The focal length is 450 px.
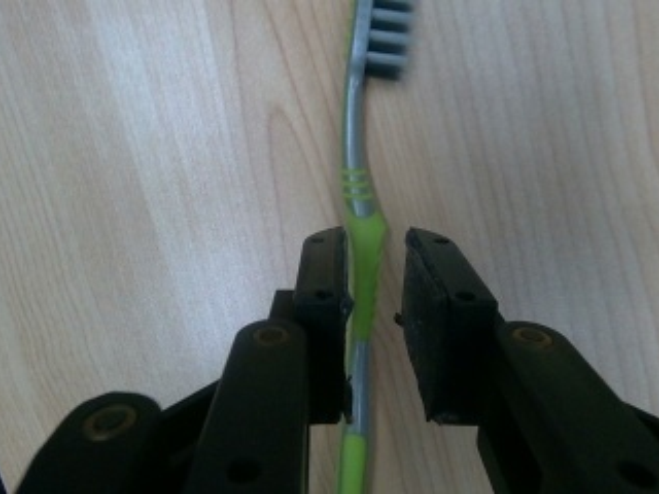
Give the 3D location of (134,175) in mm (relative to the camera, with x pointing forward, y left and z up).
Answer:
(139, 61, 22)

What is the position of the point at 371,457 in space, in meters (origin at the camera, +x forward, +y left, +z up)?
(0.152, -0.014, -0.072)

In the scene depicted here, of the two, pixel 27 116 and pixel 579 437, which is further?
pixel 27 116

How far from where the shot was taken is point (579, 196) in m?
0.138

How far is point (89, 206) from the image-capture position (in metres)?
0.141

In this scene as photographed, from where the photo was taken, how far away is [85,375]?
5.90 inches

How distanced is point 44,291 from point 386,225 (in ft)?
0.369

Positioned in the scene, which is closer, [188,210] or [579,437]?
[579,437]

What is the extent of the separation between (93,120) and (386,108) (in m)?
0.090

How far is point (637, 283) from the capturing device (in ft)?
0.464

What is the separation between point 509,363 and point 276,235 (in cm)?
8.9

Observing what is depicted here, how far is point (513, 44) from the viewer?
0.432ft

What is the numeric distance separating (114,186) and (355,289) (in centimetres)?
8.2

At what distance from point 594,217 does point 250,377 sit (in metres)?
0.124

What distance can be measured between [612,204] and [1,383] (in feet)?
0.682

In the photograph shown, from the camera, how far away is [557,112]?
0.134 m

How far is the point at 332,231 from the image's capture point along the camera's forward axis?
0.338 ft

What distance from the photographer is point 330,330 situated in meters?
0.076

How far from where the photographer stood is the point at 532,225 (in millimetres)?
139

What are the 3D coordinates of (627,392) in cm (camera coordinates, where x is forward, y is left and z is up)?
(14.7, -9.9, -4.8)

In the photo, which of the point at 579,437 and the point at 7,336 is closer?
the point at 579,437
